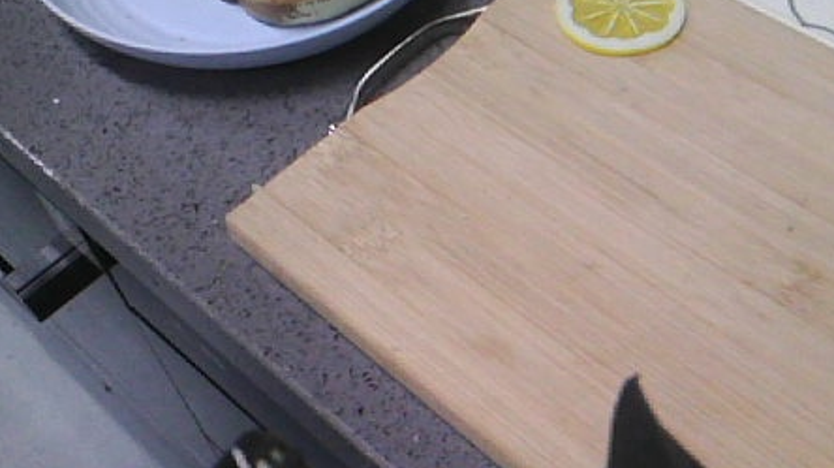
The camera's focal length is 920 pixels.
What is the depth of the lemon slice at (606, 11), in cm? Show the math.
Real span ~ 5.7 cm
Edge pixels: (556, 11), (684, 11)
Span in pixels = 684 - 556 = 128 px
Depth = focal length * real span / span in pixels = 920 * 5.7 / 128 = 41.0 cm
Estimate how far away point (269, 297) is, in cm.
36.5
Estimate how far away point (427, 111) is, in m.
0.40
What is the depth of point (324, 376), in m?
0.34
